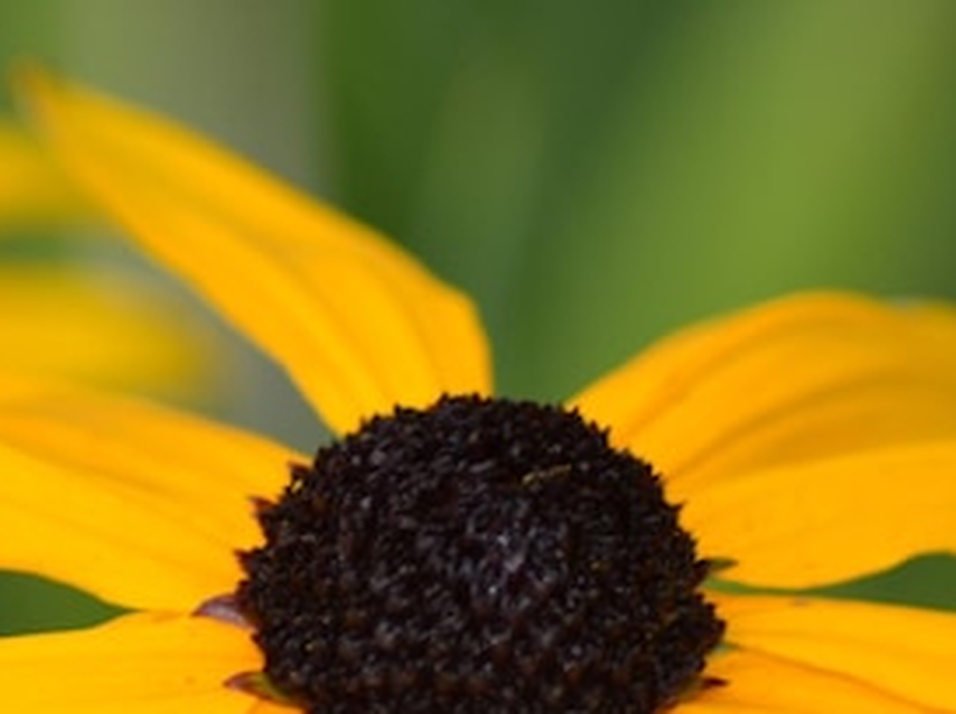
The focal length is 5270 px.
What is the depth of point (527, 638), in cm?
17.3
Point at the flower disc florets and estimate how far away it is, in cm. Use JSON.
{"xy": [481, 593], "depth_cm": 17.4}
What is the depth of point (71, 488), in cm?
17.9
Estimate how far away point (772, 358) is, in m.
0.194
